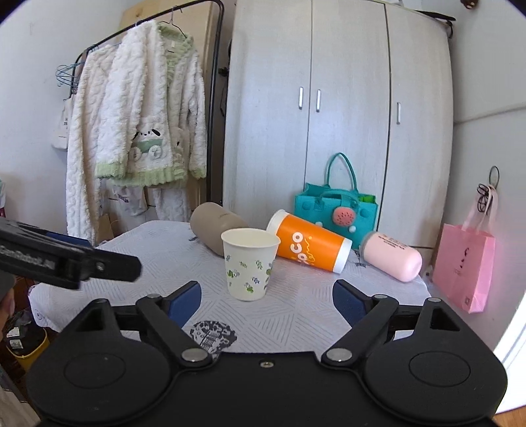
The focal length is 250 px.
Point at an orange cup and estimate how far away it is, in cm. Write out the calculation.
Location: (307, 243)
Endpoints: (267, 226), (345, 262)
Apparent size = √((345 - 267)² + (262 - 226)²) = 86 px
True size ≈ 13.8 cm
Distance = focal length × true size / apparent size = 250 × 13.8 / 86 = 40.1 cm
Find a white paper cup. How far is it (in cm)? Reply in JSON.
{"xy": [251, 249], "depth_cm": 27.6}
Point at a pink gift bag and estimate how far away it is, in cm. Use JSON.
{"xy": [463, 270], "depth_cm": 64.4}
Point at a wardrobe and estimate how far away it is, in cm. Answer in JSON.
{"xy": [353, 77], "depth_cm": 83.4}
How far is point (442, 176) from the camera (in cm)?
89.7
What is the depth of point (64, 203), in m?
1.106
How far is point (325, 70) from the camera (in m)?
0.842
